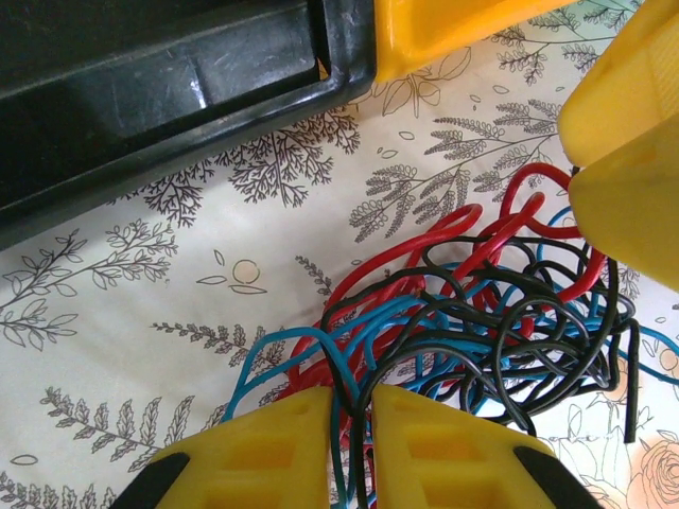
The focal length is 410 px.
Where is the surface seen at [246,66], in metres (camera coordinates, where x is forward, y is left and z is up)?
(0.090, 0.021, 0.042)

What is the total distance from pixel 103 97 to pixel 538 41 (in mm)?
167

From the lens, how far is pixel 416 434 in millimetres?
71

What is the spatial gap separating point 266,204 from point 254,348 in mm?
43

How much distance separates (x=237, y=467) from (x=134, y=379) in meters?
0.05

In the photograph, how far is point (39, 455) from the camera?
0.10 metres

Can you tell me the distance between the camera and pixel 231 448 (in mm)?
69

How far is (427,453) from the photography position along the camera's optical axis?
0.234ft

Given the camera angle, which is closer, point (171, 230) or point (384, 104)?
point (171, 230)

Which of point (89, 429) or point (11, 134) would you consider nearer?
point (11, 134)

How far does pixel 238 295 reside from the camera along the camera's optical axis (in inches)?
4.62

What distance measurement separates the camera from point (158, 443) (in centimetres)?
10.5

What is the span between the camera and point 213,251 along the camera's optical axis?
0.386ft

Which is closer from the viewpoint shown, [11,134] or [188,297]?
[11,134]

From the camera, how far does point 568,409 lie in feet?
0.46

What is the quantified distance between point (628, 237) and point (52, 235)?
0.426 ft

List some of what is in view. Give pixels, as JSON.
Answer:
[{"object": "cables", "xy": [477, 308]}]

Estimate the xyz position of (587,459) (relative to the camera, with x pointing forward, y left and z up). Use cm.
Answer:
(13.8, -8.2, -6.9)
